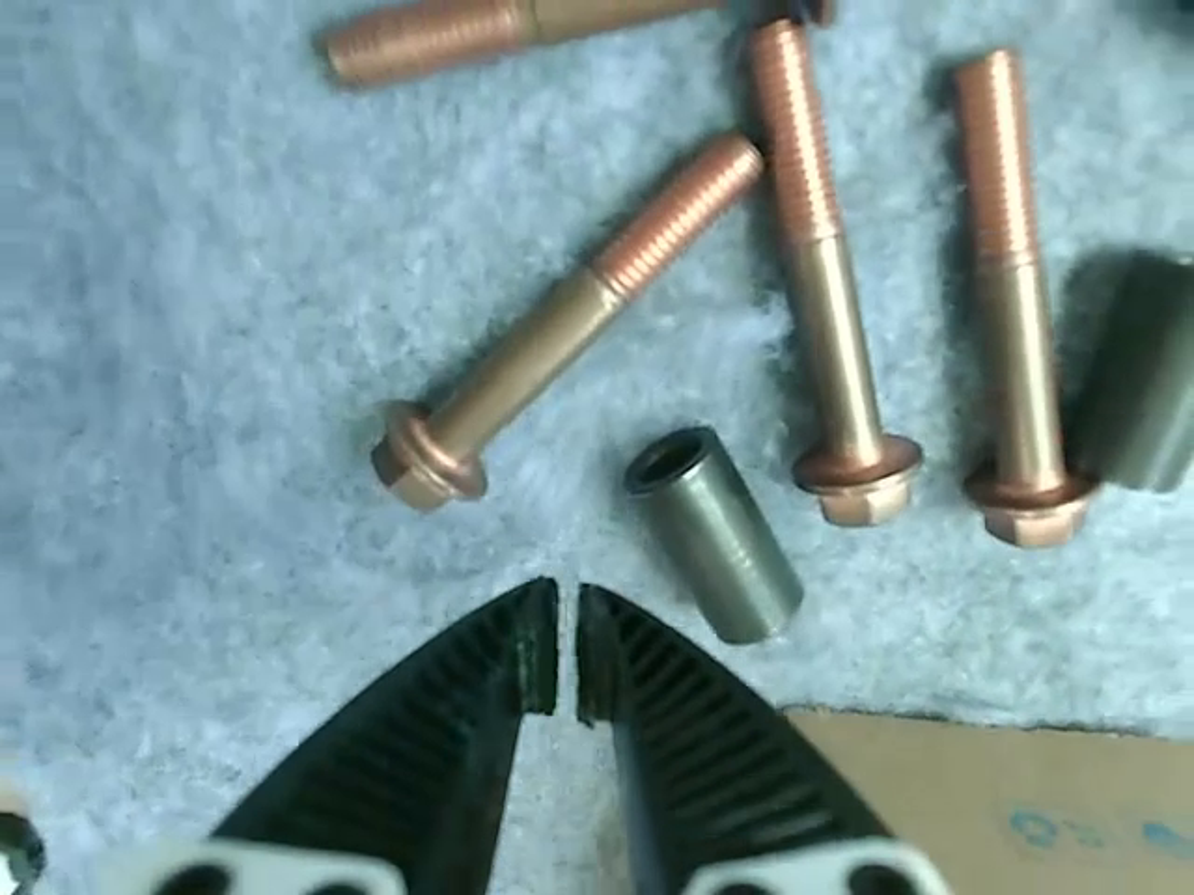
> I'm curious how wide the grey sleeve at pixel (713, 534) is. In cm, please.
Looks like 1.7 cm.
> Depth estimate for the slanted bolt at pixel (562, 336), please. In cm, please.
About 12.6 cm from the camera.
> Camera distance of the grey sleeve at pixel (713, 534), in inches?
5.2 in, roughly.
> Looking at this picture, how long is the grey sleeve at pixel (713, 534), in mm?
Estimated 38 mm.
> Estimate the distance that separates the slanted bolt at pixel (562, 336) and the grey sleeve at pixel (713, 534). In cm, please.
Looks like 3.9 cm.
